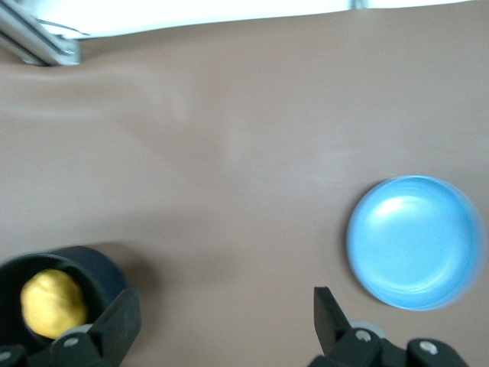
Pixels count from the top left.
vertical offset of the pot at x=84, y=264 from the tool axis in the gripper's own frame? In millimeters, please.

It's 66 mm down.

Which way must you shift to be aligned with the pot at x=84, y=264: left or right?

For the pot at x=84, y=264, it's left.

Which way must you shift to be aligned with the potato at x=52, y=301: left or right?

For the potato at x=52, y=301, it's left.

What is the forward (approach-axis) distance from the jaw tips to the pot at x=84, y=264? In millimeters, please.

Around 206 mm forward.

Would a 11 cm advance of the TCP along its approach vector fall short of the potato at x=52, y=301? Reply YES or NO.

YES

